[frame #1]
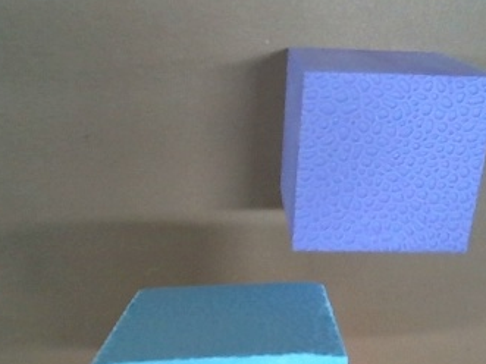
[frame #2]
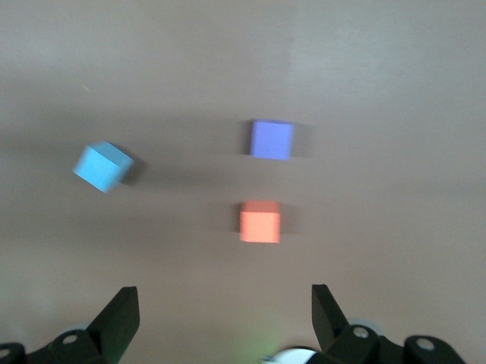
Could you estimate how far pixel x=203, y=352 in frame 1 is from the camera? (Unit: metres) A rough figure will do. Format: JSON {"answer_m": 0.13}
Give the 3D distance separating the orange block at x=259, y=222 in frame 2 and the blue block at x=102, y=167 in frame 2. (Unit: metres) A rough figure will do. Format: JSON {"answer_m": 0.30}
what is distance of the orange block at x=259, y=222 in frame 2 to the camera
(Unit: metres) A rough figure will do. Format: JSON {"answer_m": 0.54}
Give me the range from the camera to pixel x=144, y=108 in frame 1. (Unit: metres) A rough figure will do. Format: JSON {"answer_m": 0.23}
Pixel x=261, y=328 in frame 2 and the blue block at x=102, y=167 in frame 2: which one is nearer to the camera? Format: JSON {"answer": "blue block at x=102, y=167 in frame 2"}
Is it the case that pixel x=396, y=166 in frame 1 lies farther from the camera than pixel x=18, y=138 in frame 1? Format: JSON {"answer": false}
